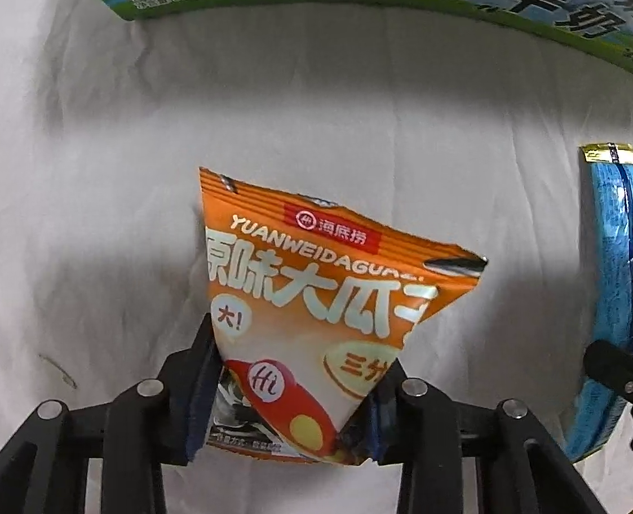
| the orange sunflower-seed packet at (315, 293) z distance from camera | 7.9 cm. |
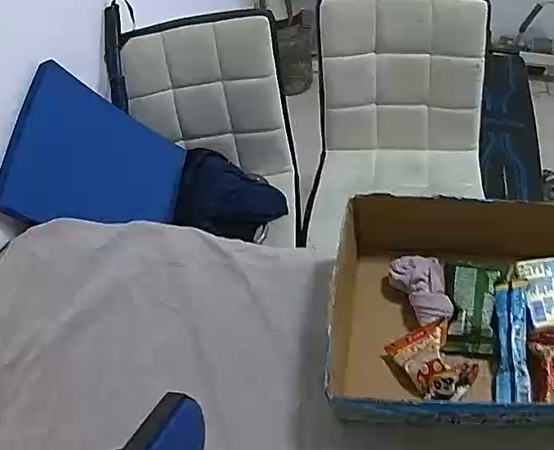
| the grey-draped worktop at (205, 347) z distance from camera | 60.7 cm. |
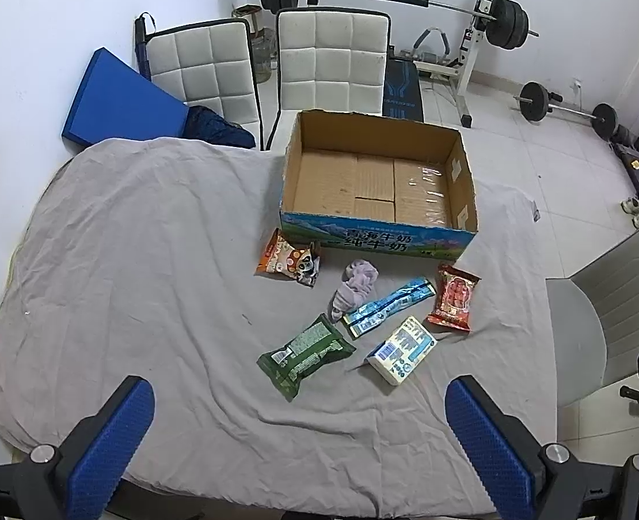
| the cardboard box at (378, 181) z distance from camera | 69.3 cm. |
